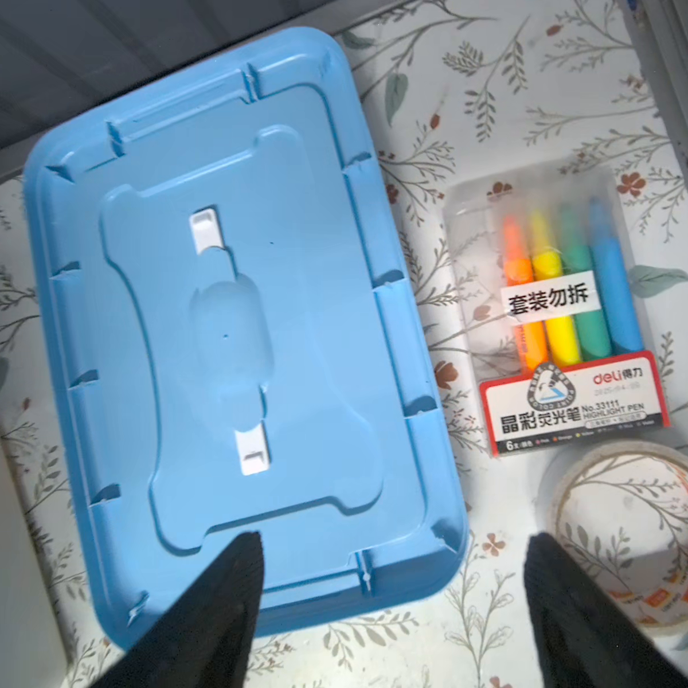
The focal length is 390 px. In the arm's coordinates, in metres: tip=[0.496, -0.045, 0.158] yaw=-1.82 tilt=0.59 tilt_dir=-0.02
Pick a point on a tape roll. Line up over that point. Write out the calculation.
Tape roll: pixel (645, 536)
Spot straight below the gripper: (426, 451)
Gap right in the image ≈ 0.121 m
Gap up in the image ≈ -0.041 m
Image right, in the arm's axes = (cos(yaw), sin(yaw)) = (cos(-1.82), sin(-1.82)) = (-0.247, -0.969)
Image up, in the arm's axes = (-sin(yaw), cos(yaw)) = (0.969, -0.247)
Move = gap right × image right + gap up × image up = 0.121 × (-0.247, -0.969) + (-0.041) × (0.969, -0.247) = (-0.070, -0.107) m
Target = tip + move = (0.496, -0.045) + (-0.070, -0.107) = (0.426, -0.152) m
Distance to move = √((-0.070)² + (-0.107)²) = 0.128 m
Lined up before moving (within 0.02 m)? 0.128 ≥ 0.02, so no
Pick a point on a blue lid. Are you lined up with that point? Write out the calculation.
Blue lid: pixel (233, 333)
Spot straight below the gripper: (426, 451)
Gap right in the image ≈ -0.124 m
Gap up in the image ≈ 0.069 m
Image right, in the arm's axes = (cos(yaw), sin(yaw)) = (cos(-1.82), sin(-1.82)) = (-0.247, -0.969)
Image up, in the arm's axes = (-sin(yaw), cos(yaw)) = (0.969, -0.247)
Move = gap right × image right + gap up × image up = -0.124 × (-0.247, -0.969) + 0.069 × (0.969, -0.247) = (0.097, 0.103) m
Target = tip + move = (0.496, -0.045) + (0.097, 0.103) = (0.593, 0.058) m
Distance to move = √(0.097² + 0.103²) = 0.141 m
Lined up (within 0.02 m)? 0.141 ≥ 0.02, so no
